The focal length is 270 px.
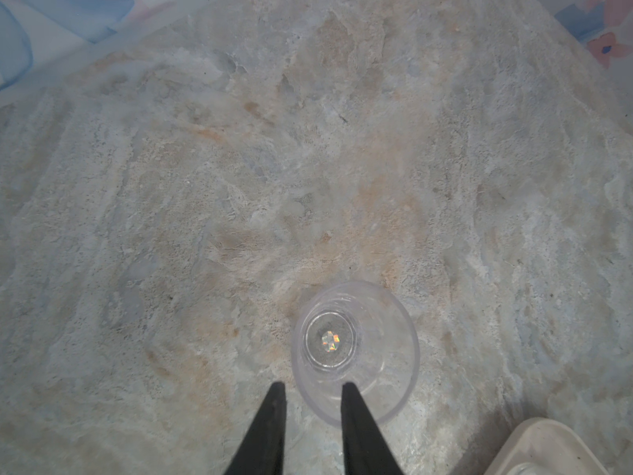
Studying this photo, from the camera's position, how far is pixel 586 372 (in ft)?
0.735

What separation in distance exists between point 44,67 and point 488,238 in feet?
1.321

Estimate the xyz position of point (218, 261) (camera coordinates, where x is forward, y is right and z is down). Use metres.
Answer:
(0.199, -0.073, 0.017)

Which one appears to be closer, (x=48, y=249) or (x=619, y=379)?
(x=48, y=249)

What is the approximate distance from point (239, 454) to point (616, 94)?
489 mm

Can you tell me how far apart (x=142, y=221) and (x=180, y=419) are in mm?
131

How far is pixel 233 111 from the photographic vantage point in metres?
0.231

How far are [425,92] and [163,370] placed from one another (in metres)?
0.318

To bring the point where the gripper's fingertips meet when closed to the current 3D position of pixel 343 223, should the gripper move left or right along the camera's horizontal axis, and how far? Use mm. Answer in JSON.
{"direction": "right", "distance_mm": 23}

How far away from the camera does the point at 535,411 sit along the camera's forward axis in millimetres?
209

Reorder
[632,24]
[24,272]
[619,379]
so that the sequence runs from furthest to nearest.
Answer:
[632,24], [619,379], [24,272]

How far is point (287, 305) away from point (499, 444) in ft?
0.614

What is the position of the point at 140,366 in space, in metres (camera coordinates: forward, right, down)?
(0.175, -0.116, 0.080)

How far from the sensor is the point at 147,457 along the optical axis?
16.4cm

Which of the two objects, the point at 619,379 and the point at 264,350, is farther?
the point at 619,379

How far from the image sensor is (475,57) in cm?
29.2

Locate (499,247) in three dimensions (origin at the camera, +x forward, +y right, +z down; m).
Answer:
(0.240, 0.164, 0.008)

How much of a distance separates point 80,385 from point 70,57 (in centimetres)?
24.3

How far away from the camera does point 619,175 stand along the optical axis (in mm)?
284

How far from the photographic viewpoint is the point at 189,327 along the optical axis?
0.608 ft

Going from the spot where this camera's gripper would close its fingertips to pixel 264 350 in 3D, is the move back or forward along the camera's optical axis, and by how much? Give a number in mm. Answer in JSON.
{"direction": "forward", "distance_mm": 96}

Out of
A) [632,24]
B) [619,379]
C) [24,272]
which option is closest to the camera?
[24,272]

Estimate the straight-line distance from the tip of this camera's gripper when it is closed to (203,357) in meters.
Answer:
0.120

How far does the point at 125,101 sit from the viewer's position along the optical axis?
0.217 metres

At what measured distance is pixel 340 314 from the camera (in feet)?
0.665

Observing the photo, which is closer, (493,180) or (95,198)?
(95,198)

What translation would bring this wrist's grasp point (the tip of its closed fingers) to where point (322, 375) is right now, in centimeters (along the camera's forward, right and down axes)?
(9.7, 0.5, 4.0)
